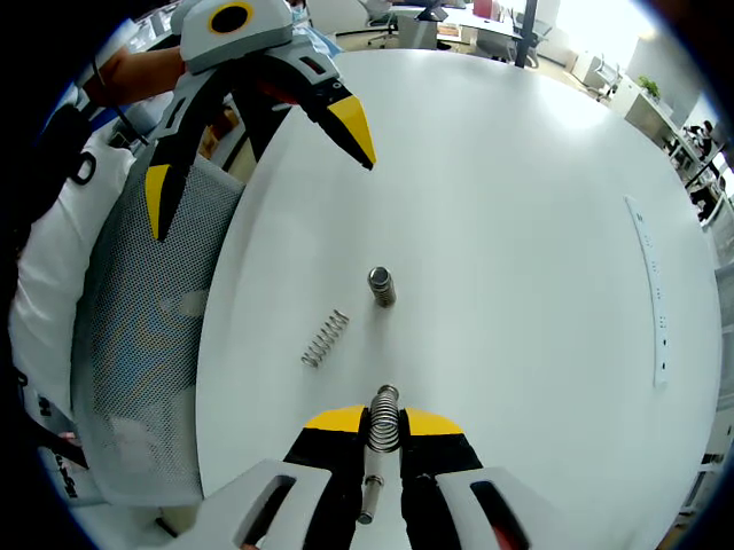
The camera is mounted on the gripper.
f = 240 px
How much farther off is the surface at (x=560, y=288) than the spring at (x=385, y=417)? Measure in cm. Answer in a sentence. -> Seen from the camera, the surface at (x=560, y=288) lies further off than the spring at (x=385, y=417) by about 9.6 cm.
How much farther off is the surface at (x=508, y=174) than the surface at (x=380, y=440)? Measure in cm. Answer in a sentence. -> Seen from the camera, the surface at (x=508, y=174) lies further off than the surface at (x=380, y=440) by about 14.3 cm.
How much farther off is the surface at (x=397, y=178) than the surface at (x=365, y=371)? Measure in cm. Answer in a sentence. -> Seen from the camera, the surface at (x=397, y=178) lies further off than the surface at (x=365, y=371) by about 4.8 cm.
How far is the surface at (x=208, y=423) from me, looking through this camera? Measure in cm. Answer in a sentence. -> The surface at (x=208, y=423) lies at roughly 18.8 cm from the camera.
Work out how far the surface at (x=377, y=229) is from the camera's viewpoint. Measure in cm. Answer in a sentence. -> The camera sees the surface at (x=377, y=229) at a depth of 22.4 cm.
How far is the surface at (x=380, y=440) from the spring at (x=385, y=417)? Measure in cm. Answer in a sentence. -> The surface at (x=380, y=440) and the spring at (x=385, y=417) sit about 1.1 cm from each other.
Distance from the surface at (x=208, y=423) to the surface at (x=560, y=288)? Measure in cm. Answer in a sentence. -> Measured point to point, the surface at (x=560, y=288) and the surface at (x=208, y=423) are 39.2 cm apart.
Measure the straight-line distance from the surface at (x=377, y=229) to the surface at (x=508, y=174). Measure in cm. Answer in a sentence. -> The segment joining the surface at (x=377, y=229) and the surface at (x=508, y=174) has a length of 17.2 cm.
